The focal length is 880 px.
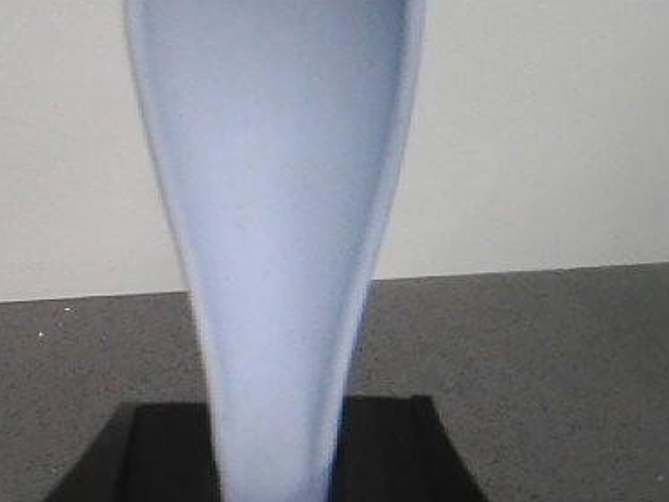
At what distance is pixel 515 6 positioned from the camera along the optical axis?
64.9 centimetres

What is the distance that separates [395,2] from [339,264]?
0.101 feet

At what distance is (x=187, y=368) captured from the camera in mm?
616

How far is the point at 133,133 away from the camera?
2.123 ft

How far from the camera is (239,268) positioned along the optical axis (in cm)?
10.1

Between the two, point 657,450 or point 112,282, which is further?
point 112,282

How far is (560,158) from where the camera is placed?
2.327 ft

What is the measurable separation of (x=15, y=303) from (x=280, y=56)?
63.7 cm

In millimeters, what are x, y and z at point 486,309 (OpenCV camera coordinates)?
(117, 45, 696)

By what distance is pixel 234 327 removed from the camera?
0.326ft

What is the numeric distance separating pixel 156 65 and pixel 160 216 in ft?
1.874

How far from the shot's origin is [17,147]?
2.093 feet

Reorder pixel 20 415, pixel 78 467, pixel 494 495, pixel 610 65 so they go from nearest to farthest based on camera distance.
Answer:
pixel 78 467 < pixel 494 495 < pixel 20 415 < pixel 610 65

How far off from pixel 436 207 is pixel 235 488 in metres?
0.627

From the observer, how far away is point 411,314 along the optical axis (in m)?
0.687

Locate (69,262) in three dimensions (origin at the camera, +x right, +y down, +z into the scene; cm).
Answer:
(-20.9, 0.9, 68.7)

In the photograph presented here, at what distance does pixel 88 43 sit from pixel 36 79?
0.151 feet

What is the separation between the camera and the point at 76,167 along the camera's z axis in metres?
0.652

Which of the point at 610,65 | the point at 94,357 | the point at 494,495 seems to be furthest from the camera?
the point at 610,65

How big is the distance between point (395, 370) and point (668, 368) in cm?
18.6

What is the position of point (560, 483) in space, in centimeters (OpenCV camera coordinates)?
(13.0, 13.4, 52.8)

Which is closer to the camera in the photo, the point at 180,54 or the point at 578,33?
the point at 180,54

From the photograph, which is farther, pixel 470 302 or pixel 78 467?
pixel 470 302
